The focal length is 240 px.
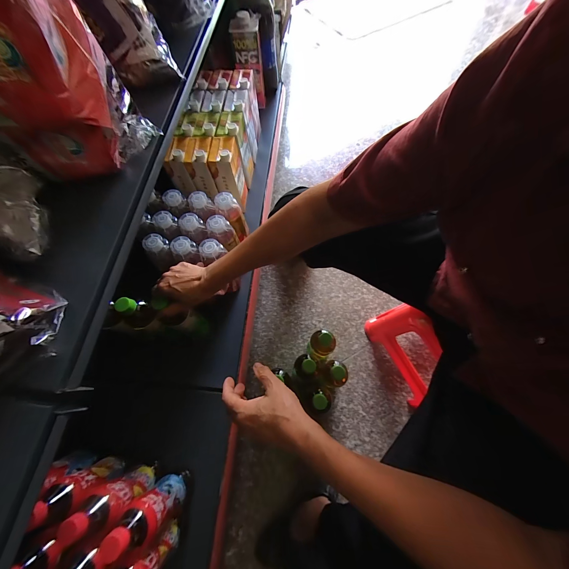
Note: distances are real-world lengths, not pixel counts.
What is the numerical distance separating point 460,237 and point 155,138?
389mm

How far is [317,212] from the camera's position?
34.7 centimetres

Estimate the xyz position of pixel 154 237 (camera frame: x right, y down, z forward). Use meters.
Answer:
(-0.301, -0.109, 0.561)

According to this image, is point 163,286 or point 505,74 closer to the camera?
point 505,74

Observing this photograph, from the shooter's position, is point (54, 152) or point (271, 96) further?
point (271, 96)

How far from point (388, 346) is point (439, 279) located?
1.208ft

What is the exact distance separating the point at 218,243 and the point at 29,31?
1.242 ft

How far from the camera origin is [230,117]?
70.2 cm

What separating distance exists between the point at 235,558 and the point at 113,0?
1111 millimetres

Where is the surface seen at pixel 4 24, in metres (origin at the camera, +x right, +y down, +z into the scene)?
(-0.222, -0.206, 0.192)

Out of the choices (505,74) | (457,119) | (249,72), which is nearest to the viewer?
(505,74)

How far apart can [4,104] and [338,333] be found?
2.572ft

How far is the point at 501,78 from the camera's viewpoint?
161mm

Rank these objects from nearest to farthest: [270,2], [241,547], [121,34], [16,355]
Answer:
1. [16,355]
2. [121,34]
3. [241,547]
4. [270,2]

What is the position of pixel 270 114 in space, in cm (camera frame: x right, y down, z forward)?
(-6.0, -73.8, 104.9)

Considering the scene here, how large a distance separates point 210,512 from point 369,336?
2.164 feet

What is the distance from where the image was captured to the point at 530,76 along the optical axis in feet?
0.505

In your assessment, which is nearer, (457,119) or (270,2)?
(457,119)

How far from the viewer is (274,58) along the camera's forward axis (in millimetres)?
969

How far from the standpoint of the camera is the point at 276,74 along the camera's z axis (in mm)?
1016

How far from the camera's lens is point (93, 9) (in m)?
0.304

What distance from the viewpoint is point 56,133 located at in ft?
0.830

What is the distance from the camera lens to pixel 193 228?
22.86 inches
